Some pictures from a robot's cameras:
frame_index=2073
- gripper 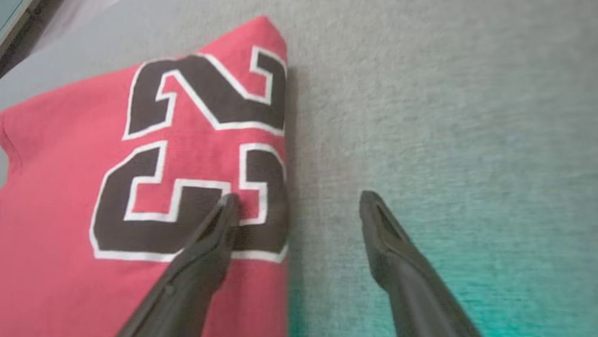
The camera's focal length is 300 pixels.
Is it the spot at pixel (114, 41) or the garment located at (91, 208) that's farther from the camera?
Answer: The spot at pixel (114, 41)
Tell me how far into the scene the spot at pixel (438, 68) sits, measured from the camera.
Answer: About 11.8cm
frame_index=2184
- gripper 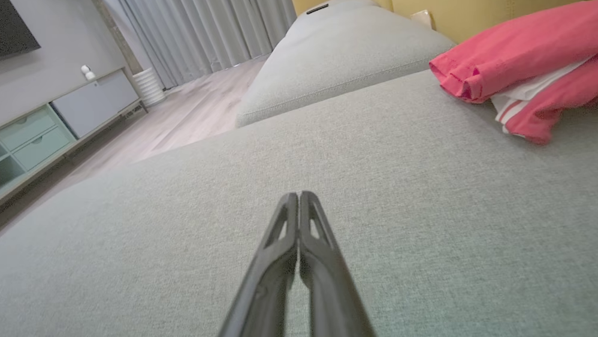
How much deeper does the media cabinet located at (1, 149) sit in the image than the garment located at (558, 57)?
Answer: About 151.0cm
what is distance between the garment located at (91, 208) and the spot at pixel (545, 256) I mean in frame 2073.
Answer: About 15.8cm
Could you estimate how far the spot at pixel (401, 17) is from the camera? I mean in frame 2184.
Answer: About 97.0cm
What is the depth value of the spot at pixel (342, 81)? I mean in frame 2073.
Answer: About 13.3cm
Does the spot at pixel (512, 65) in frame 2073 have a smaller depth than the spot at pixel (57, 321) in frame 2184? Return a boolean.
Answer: True
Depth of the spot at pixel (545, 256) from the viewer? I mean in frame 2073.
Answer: About 8.3cm
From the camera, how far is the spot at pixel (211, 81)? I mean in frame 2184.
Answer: About 334.5cm
